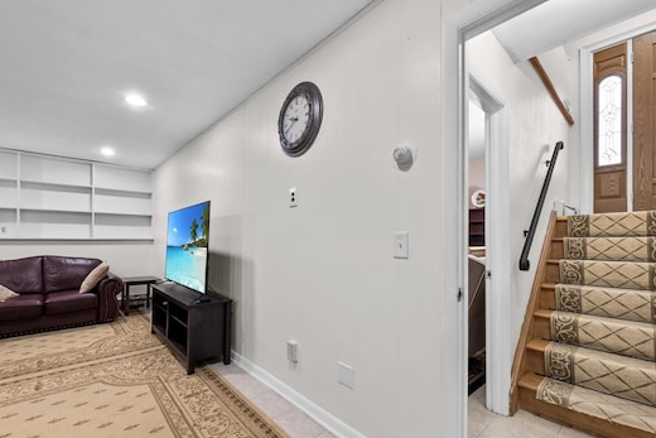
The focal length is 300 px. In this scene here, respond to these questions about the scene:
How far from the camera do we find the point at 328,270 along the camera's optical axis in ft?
5.98

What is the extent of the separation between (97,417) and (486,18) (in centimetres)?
293

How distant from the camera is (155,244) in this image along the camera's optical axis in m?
5.01

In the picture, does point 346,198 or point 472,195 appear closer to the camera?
point 346,198

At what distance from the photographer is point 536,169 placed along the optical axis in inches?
106

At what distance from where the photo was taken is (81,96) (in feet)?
8.52

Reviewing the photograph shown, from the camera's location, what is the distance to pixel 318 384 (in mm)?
1829

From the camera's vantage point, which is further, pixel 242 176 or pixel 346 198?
pixel 242 176

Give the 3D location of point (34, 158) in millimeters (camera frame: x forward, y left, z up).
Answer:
(4218, 4362, 886)

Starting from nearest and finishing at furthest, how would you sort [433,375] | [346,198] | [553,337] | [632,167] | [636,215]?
[433,375] → [346,198] → [553,337] → [636,215] → [632,167]

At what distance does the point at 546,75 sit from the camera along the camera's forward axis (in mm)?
2867

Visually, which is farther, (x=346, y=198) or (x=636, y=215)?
(x=636, y=215)

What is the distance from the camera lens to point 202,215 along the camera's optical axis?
265cm

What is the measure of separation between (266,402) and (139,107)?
9.41 feet

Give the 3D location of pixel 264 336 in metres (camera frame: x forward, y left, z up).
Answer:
(2.31, 0.52, -0.95)

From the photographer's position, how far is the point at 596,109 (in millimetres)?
4010

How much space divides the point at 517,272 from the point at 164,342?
330cm

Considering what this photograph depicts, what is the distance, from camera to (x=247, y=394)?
2062mm

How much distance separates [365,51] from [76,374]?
3219 mm

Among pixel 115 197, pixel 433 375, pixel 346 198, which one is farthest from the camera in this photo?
pixel 115 197

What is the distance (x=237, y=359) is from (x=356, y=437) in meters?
1.40

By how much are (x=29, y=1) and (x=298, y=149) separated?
64.5 inches

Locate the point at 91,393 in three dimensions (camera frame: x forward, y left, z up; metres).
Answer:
(1.99, 1.72, -1.27)
